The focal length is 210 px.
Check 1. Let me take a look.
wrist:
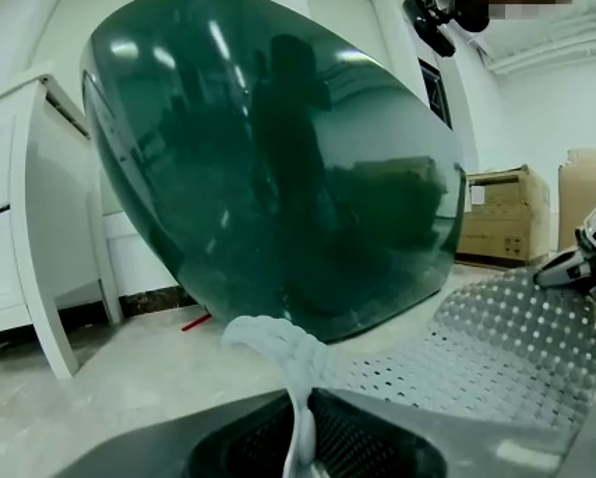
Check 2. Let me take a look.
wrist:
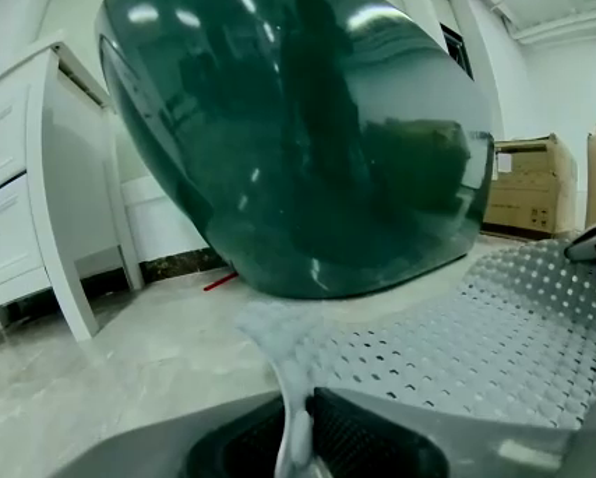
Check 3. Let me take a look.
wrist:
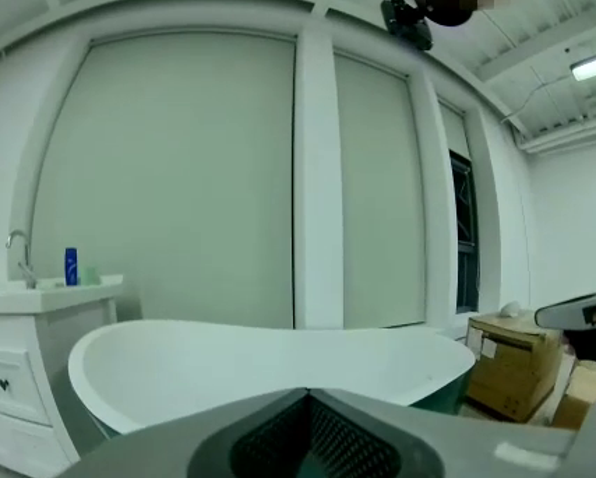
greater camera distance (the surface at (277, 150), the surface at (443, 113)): surface at (443, 113)
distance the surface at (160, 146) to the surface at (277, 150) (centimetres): 64.8
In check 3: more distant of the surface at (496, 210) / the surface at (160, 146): surface at (496, 210)
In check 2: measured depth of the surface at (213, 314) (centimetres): 41.2
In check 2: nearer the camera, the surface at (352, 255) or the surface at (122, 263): surface at (352, 255)
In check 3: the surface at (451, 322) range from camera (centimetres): 115.3
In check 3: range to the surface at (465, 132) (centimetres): 166.1
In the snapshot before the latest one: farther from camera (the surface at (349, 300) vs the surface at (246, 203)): surface at (349, 300)
